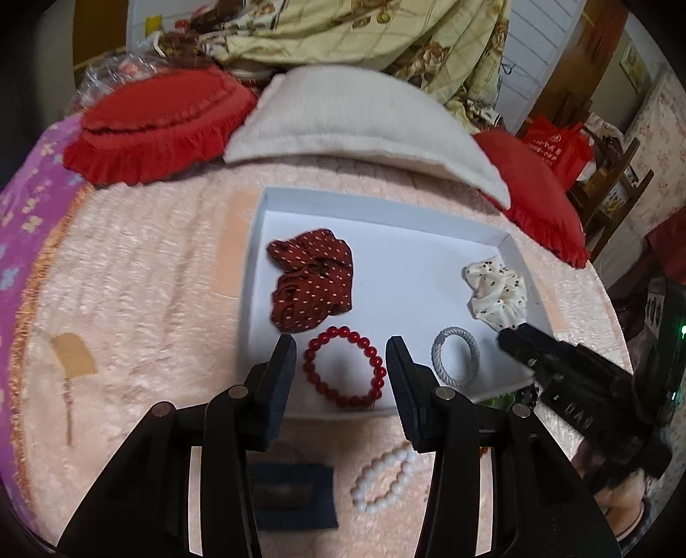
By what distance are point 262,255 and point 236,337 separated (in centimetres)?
9.9

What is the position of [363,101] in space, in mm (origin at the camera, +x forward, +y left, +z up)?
(295, -33, 241)

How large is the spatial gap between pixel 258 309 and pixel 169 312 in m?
0.08

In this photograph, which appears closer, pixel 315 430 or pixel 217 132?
pixel 315 430

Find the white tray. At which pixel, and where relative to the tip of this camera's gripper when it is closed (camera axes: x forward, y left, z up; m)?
(429, 274), offset (0.147, -0.098, 0.042)

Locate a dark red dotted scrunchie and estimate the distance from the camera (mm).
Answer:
[311, 285], 199 mm

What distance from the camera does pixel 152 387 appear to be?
5.93 inches

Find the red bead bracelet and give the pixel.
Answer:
(344, 367)

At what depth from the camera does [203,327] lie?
18.8cm

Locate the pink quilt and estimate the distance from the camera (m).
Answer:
(142, 300), 0.184 m

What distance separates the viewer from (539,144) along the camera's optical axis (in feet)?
2.76

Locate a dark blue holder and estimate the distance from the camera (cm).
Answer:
(294, 496), 12.7 cm

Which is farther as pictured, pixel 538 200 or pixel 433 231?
pixel 538 200

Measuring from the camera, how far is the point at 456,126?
33.0 centimetres

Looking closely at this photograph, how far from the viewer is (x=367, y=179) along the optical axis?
34.5 centimetres

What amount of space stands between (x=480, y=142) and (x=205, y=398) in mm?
679

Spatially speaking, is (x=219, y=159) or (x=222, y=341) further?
(x=219, y=159)

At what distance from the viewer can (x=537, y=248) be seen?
0.40 meters

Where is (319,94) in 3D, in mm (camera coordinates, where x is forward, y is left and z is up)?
(293, 28, 254)

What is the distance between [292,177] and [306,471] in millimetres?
308

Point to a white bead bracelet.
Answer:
(384,481)

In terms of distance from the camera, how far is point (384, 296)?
0.25 m

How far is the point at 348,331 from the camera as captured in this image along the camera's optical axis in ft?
0.69
